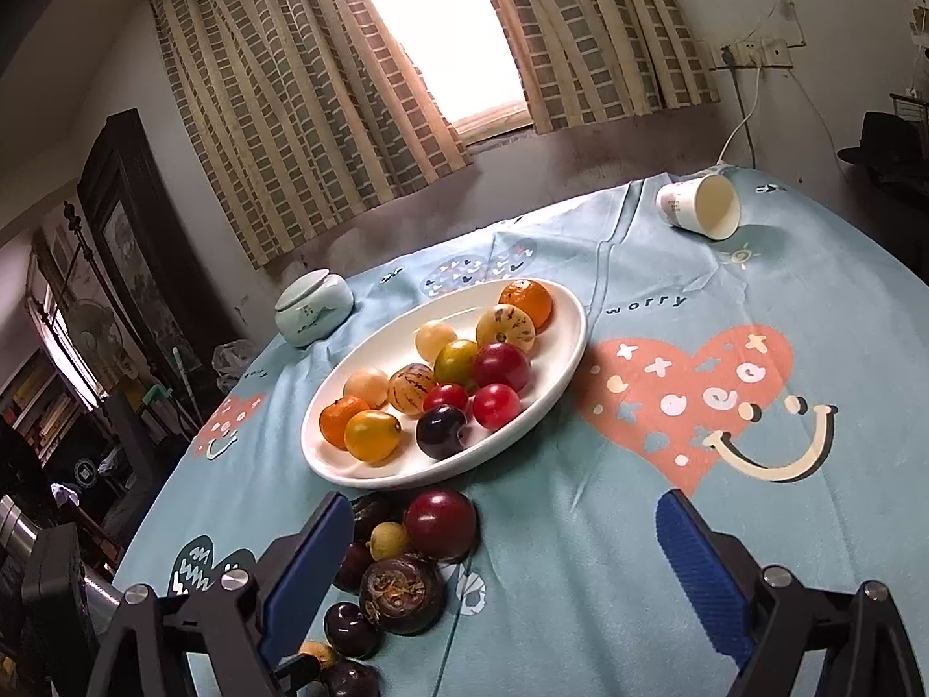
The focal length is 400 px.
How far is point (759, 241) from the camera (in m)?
0.324
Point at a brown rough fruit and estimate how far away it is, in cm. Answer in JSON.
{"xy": [401, 595], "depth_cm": 17.8}
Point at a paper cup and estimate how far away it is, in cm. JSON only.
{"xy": [701, 209], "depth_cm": 35.1}
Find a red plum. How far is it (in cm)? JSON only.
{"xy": [440, 524], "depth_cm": 19.8}
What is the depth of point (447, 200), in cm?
108.1
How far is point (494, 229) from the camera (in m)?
0.614
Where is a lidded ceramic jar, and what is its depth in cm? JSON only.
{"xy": [313, 307], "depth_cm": 54.5}
